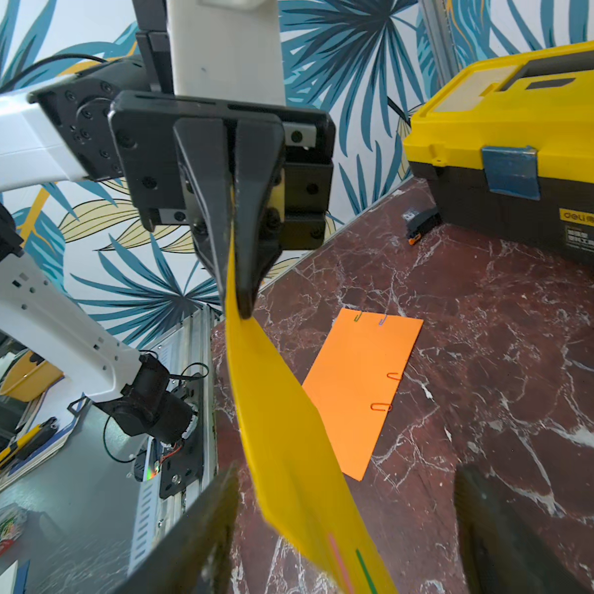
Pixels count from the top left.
[request] how far ahead along the gripper direction is the yellow tag near 578,217
Use centimeters. Format: JSON
[reply] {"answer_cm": 29.8}
[request] Which side of the fingers is the yellow tag near 578,217 on, and how far over? Use centimeters. Format: JSON Use signs: + is right.
[reply] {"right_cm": 25.2}
